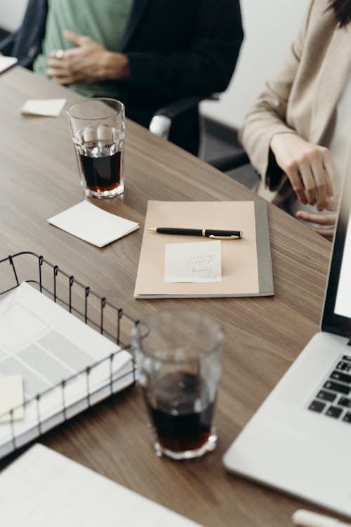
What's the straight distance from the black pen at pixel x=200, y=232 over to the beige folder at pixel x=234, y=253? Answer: about 2.2 inches
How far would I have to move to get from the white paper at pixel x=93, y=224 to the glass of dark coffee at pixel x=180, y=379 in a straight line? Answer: about 15.4 inches
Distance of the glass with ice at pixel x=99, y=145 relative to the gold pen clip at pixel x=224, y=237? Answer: about 9.4 inches
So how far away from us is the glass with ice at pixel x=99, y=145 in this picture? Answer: about 52.8 inches
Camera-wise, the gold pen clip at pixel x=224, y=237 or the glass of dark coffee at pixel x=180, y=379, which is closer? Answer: the glass of dark coffee
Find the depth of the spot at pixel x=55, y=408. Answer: about 38.7 inches
